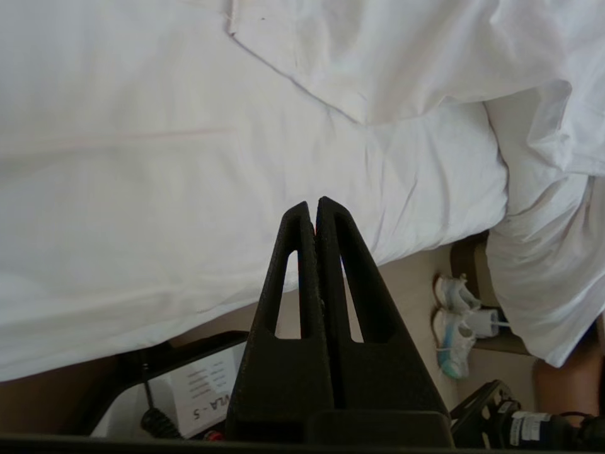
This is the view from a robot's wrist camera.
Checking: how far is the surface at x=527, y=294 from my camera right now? 0.641 metres
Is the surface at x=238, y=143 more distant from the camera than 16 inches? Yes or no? no
